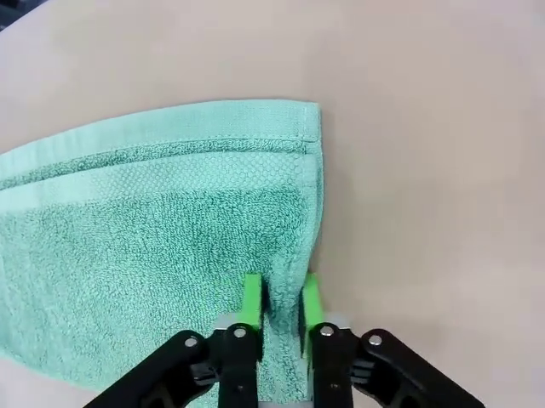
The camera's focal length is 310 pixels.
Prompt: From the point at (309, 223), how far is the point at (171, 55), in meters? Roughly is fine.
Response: 0.11

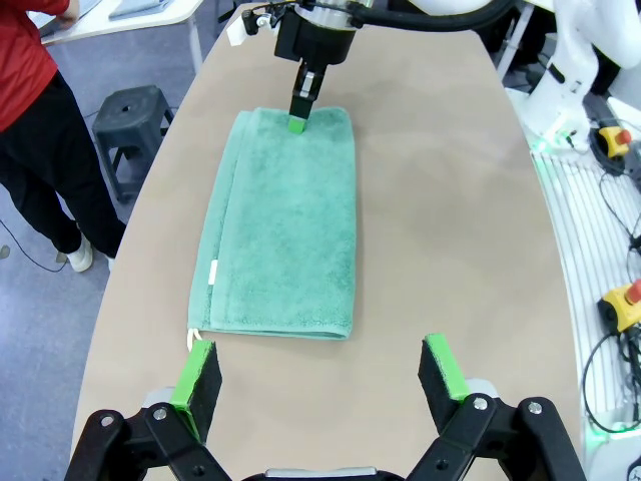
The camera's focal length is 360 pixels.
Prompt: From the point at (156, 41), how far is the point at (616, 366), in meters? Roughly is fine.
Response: 2.95

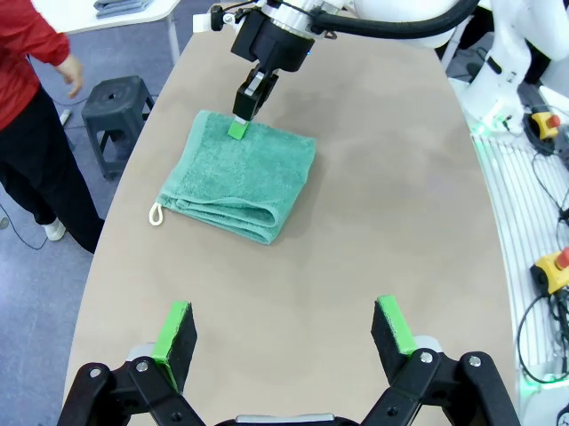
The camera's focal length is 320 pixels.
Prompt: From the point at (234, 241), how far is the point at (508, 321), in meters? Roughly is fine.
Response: 0.41

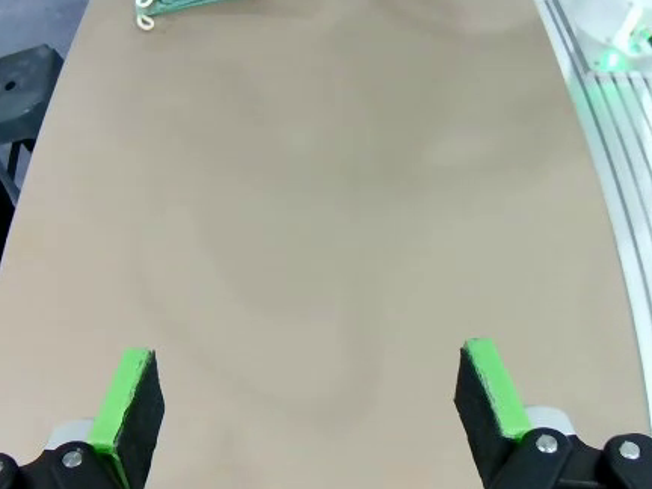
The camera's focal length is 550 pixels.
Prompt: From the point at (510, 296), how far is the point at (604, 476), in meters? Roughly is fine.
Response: 0.37

